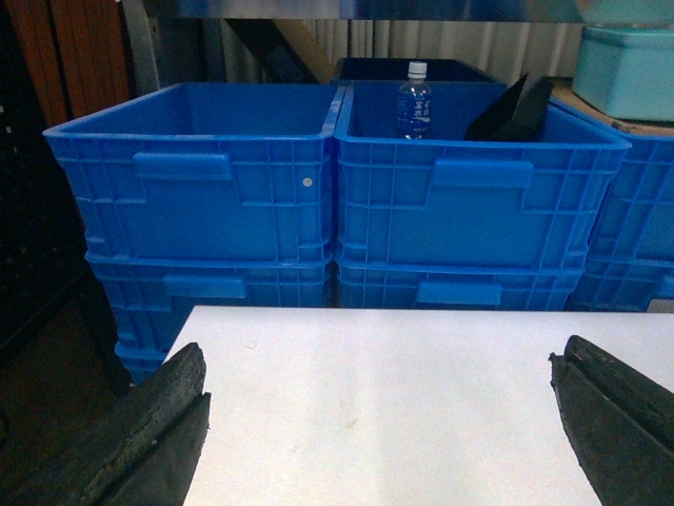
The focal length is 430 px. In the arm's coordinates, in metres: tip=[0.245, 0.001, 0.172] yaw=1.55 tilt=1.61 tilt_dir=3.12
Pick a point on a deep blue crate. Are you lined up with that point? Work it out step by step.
Deep blue crate: pixel (369, 285)
Spot straight below the gripper: below the image
Gap right in the image ≈ 0.021 m
Gap up in the image ≈ 0.383 m
Image right, in the arm's axes = (cos(yaw), sin(yaw)) = (cos(1.55), sin(1.55)) = (0.021, 1.000)
Image up, in the arm's axes = (-sin(yaw), cos(yaw)) = (-1.000, 0.021)
Move = gap right × image right + gap up × image up = 0.021 × (0.021, 1.000) + 0.383 × (-1.000, 0.021) = (-0.383, 0.029) m
Target = tip + move = (0.245, 0.001) + (-0.383, 0.029) = (-0.138, 0.030) m
Distance to move = √((-0.383)² + 0.029²) = 0.384 m
Lined up (within 0.02 m)? 0.384 ≥ 0.02, so no
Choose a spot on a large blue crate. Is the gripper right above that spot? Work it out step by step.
Large blue crate: pixel (443, 199)
Spot straight below the gripper: below the image
Gap right in the image ≈ 0.102 m
Gap up in the image ≈ 0.374 m
Image right, in the arm's axes = (cos(yaw), sin(yaw)) = (cos(1.55), sin(1.55)) = (0.021, 1.000)
Image up, in the arm's axes = (-sin(yaw), cos(yaw)) = (-1.000, 0.021)
Move = gap right × image right + gap up × image up = 0.102 × (0.021, 1.000) + 0.374 × (-1.000, 0.021) = (-0.372, 0.110) m
Target = tip + move = (0.245, 0.001) + (-0.372, 0.110) = (-0.127, 0.111) m
Distance to move = √((-0.372)² + 0.110²) = 0.388 m
Lined up (within 0.02 m)? 0.388 ≥ 0.02, so no
